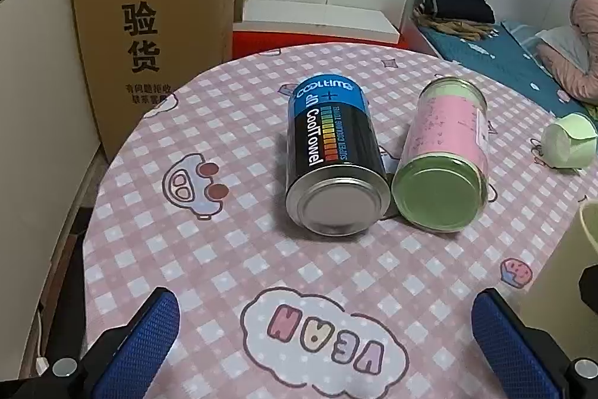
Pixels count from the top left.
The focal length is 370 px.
1. Which direction, left or right, is a sideways-moving arm going if it passes over the pink-and-green can seen at x=444, y=159 before the black-and-blue can seen at x=331, y=156?
Left.
2. To crop this photo so the black-and-blue can seen at x=331, y=156 stays in but the pink-and-green can seen at x=444, y=159 is cut off, which side should I trim from, left or right?
Right.
3. Suppose a robot must pull the cardboard box seen at x=150, y=28, not push it, so it ends up further off-centre in the image. Which side of the cardboard box seen at x=150, y=28 should the gripper hold, right or left?
Left.
